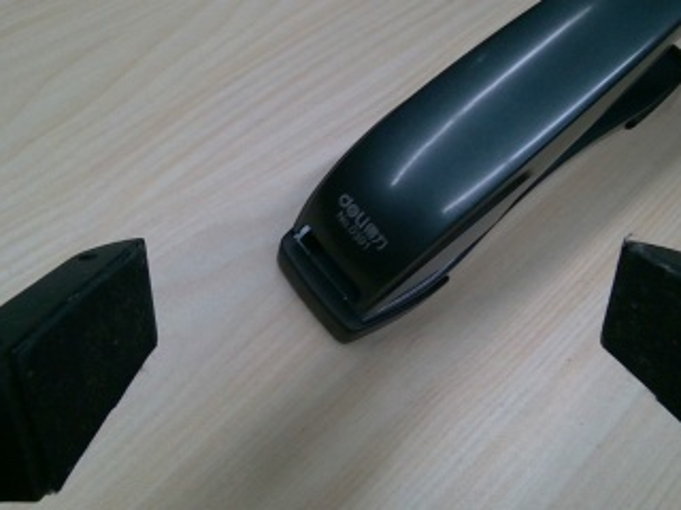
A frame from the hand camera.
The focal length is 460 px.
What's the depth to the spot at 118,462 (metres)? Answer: 0.152 metres
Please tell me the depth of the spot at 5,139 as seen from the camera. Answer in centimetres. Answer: 19.3 centimetres
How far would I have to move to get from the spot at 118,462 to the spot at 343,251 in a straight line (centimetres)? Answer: 10.2 centimetres
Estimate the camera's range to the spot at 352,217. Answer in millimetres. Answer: 140 millimetres
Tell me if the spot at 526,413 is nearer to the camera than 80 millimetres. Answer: no
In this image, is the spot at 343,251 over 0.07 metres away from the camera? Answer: yes
